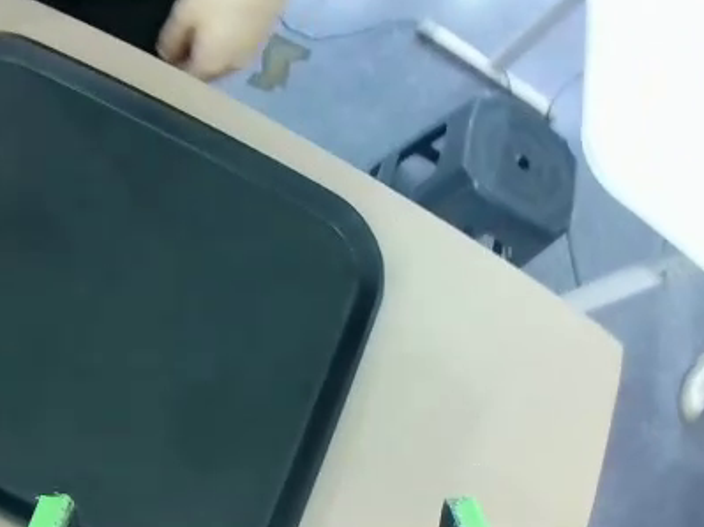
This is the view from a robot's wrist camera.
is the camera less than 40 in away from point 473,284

Yep

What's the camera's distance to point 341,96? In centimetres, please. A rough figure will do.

156

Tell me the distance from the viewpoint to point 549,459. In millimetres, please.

448

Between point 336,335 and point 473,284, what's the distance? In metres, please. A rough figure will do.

0.12

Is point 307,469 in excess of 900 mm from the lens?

Nope

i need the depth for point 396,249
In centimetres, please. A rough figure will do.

45

